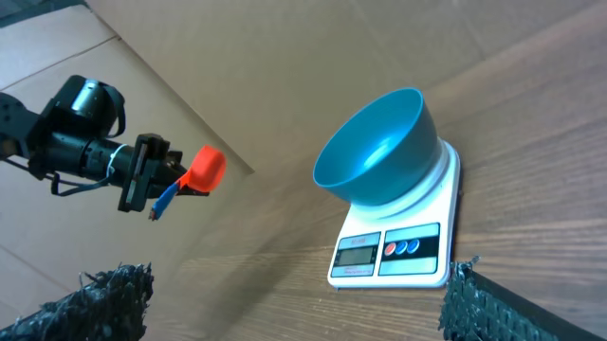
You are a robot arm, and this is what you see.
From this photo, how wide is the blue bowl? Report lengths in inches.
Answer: 5.4 in
